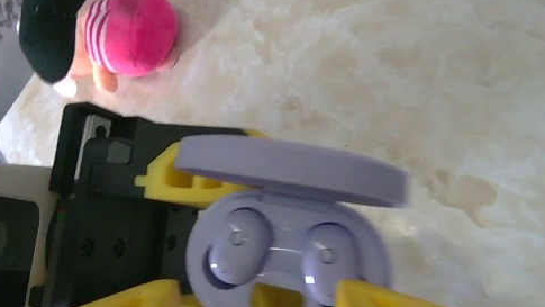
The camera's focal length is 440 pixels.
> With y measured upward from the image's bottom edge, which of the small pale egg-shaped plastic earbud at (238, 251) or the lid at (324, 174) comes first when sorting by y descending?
the lid
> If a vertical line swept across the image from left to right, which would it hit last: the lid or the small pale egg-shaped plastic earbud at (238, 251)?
the lid
